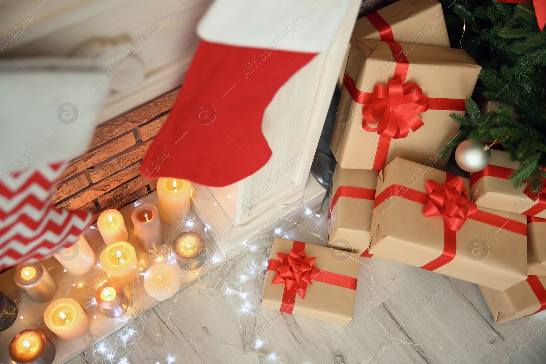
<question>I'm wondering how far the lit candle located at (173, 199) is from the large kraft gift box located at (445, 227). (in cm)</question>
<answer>57.4</answer>
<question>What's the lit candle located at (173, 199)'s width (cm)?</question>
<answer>6.4</answer>
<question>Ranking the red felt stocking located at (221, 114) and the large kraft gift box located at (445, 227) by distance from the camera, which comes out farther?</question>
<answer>large kraft gift box</answer>
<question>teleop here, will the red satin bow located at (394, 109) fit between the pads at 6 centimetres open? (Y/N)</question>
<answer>N</answer>
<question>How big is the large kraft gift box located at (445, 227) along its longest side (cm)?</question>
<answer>34.5</answer>
